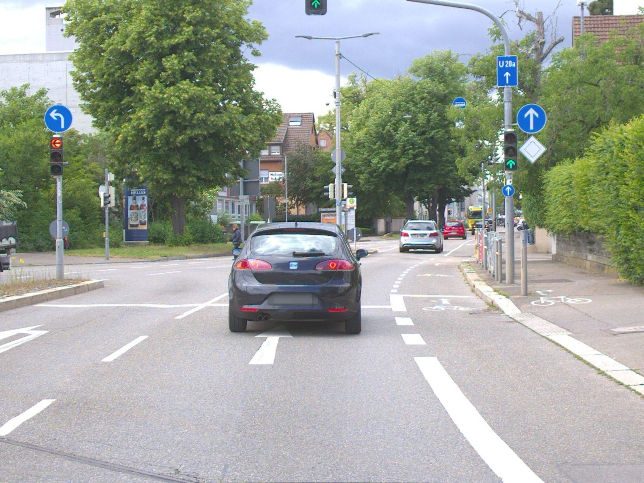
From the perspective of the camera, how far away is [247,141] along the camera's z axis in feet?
218

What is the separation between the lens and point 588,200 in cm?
3387

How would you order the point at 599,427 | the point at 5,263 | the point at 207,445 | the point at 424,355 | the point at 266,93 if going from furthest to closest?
the point at 266,93, the point at 5,263, the point at 424,355, the point at 599,427, the point at 207,445

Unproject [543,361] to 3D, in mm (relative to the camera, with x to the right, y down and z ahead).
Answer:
(2382, 1288, 14879)

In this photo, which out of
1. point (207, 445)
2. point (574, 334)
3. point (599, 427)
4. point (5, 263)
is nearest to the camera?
point (207, 445)

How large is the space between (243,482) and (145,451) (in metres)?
1.23

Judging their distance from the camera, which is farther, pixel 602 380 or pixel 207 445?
pixel 602 380

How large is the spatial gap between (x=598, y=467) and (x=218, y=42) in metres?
59.1

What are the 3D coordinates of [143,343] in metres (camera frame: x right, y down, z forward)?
(-2.15, 1.22, 16.61)

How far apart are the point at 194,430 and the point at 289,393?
218 cm

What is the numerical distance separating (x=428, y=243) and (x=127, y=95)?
699 inches

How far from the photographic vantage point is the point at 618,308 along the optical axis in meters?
21.9

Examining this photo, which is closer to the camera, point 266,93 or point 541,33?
point 541,33

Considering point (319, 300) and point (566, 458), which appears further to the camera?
point (319, 300)

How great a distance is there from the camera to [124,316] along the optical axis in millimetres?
21087

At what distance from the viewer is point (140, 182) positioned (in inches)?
2749

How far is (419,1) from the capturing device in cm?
2851

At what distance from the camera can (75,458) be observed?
8819mm

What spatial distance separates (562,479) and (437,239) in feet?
172

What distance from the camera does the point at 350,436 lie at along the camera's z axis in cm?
982

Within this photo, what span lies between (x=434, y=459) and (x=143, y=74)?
5941 centimetres

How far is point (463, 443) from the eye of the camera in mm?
9494

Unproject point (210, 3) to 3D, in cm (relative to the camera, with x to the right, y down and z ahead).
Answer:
(-539, -1144, 6680)
